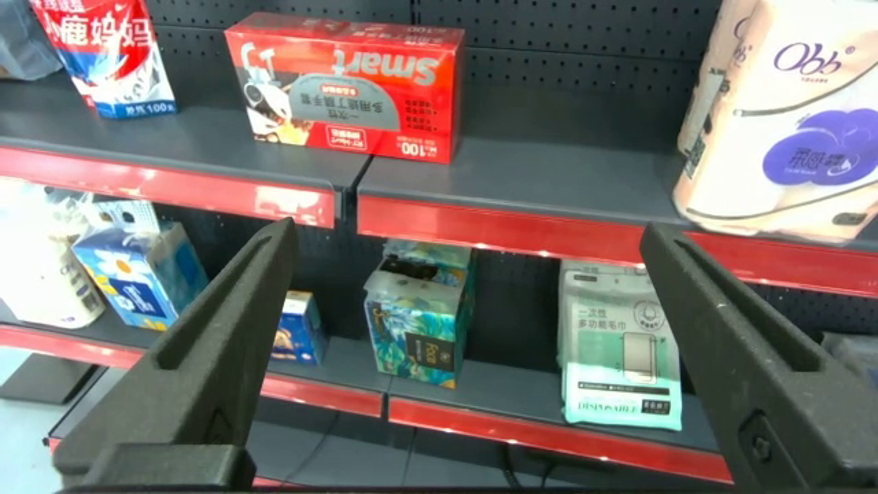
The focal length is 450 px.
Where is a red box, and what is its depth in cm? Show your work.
Position in the image: (343, 69)
Edge pixels: (238, 77), (458, 96)
Size in pixels = √((458 − 238)² + (96 − 77)²) = 221 px
Real size ≈ 23.0 cm
Distance from the camera = focal length × real size / size in pixels = 450 × 23.0 / 221 = 46.8 cm
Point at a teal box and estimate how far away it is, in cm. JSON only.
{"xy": [417, 309], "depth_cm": 60.5}
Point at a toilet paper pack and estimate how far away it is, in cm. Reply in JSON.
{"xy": [788, 124], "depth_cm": 34.3}
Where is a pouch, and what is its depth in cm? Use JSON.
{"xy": [111, 55], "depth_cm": 51.2}
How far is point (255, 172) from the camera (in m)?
0.465
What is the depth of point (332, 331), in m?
0.783
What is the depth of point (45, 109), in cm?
56.4
